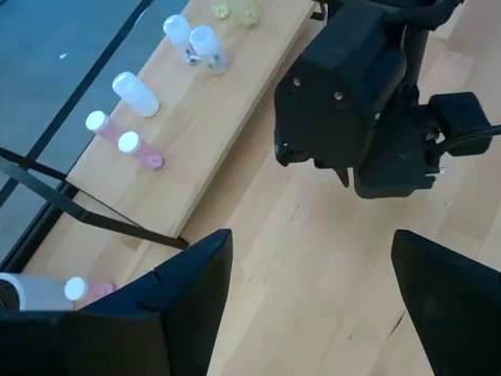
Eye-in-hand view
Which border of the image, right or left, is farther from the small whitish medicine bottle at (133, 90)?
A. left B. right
B
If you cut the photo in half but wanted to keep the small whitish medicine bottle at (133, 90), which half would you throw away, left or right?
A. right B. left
A
